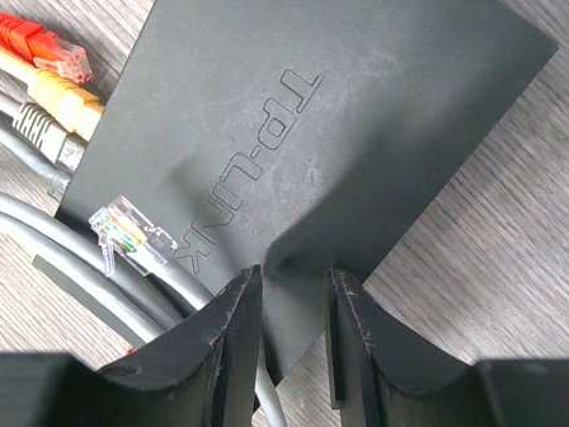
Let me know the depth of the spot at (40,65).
around 180 millimetres

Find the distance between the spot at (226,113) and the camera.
around 149 millimetres

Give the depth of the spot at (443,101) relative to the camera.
around 131 millimetres

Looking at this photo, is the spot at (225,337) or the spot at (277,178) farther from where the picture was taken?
the spot at (277,178)

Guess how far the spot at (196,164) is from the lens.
around 157 millimetres

